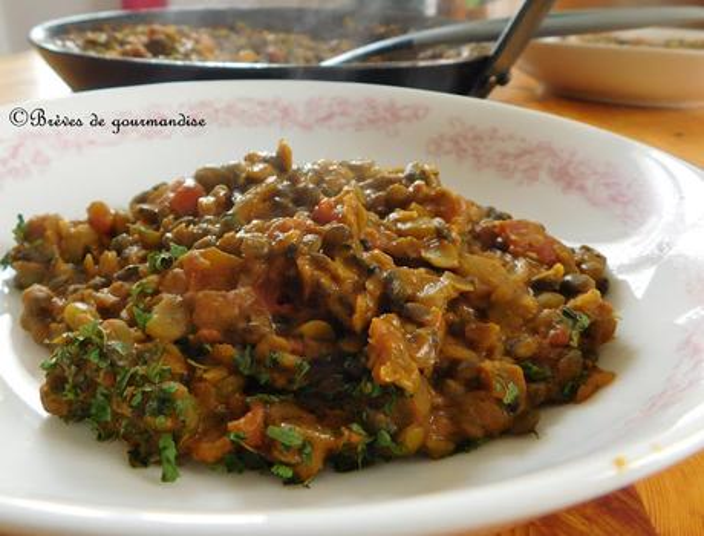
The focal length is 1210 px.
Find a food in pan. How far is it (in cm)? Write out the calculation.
Location: (242, 45)
Edge pixels: (58, 42), (487, 48)
Size in the image = √((487 - 58)² + (48 - 42)²) = 429 px
Actual size ≈ 24.0 cm
Distance = focal length × actual size / size in the image = 1210 × 24.0 / 429 = 67.7 cm
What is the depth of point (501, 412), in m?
0.32
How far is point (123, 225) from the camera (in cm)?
40.2
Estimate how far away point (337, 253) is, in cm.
33.3
